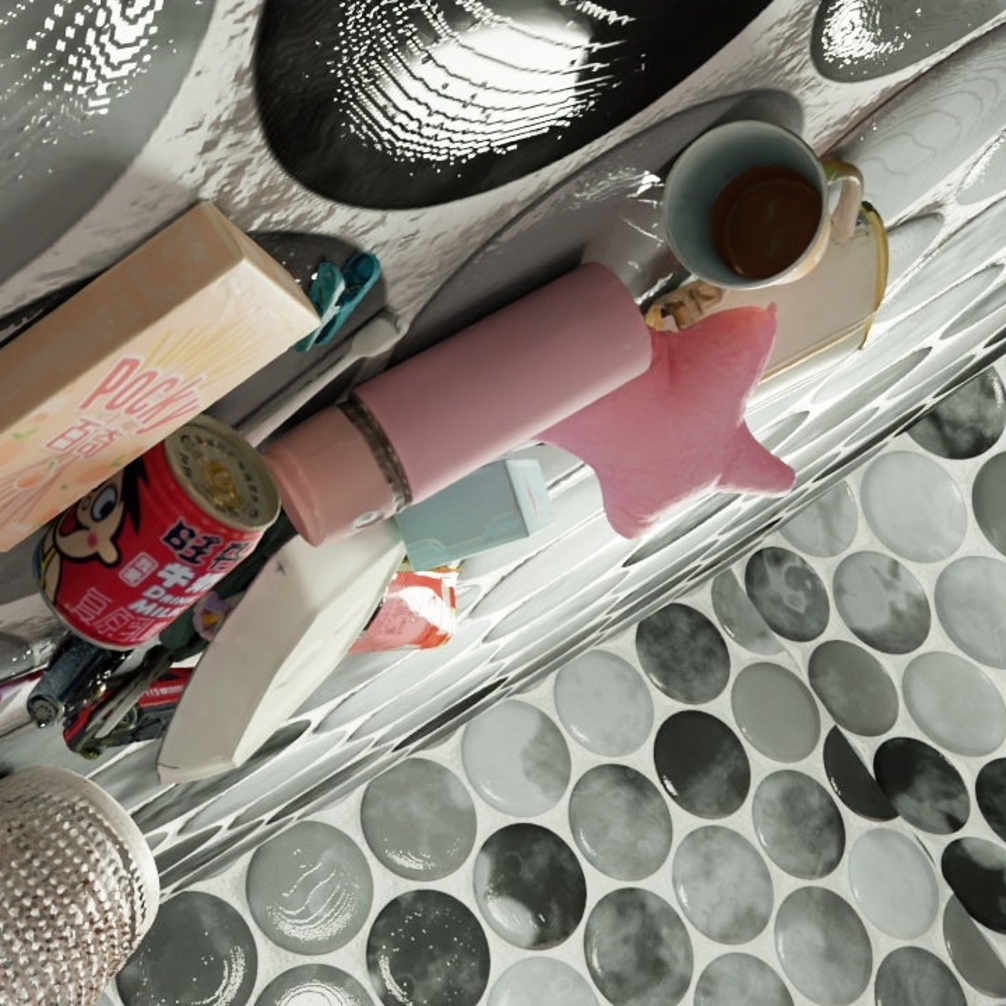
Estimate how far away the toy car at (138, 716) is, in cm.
87.6
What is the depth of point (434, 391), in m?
0.62
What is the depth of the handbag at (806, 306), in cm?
80.8
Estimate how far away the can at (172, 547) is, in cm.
55.2
